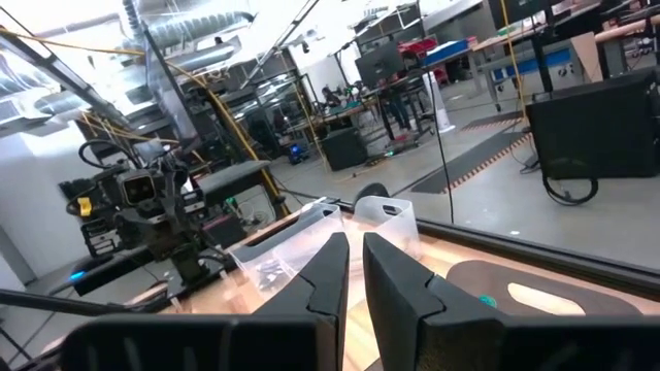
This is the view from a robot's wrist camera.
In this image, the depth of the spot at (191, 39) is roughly 434.8 cm.
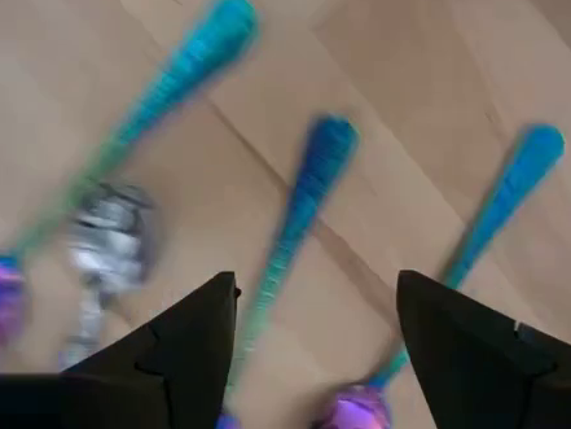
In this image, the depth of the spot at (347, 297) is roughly 19.9 cm.
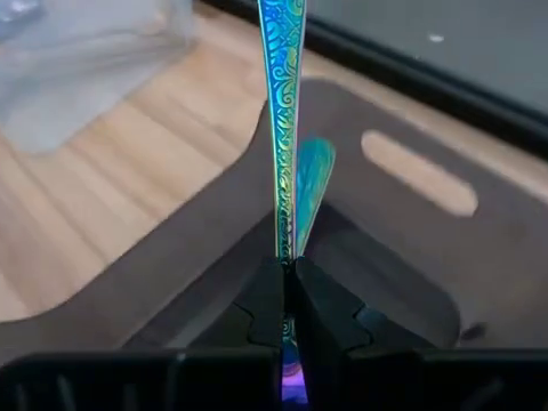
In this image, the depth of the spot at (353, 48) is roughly 29.1 cm.
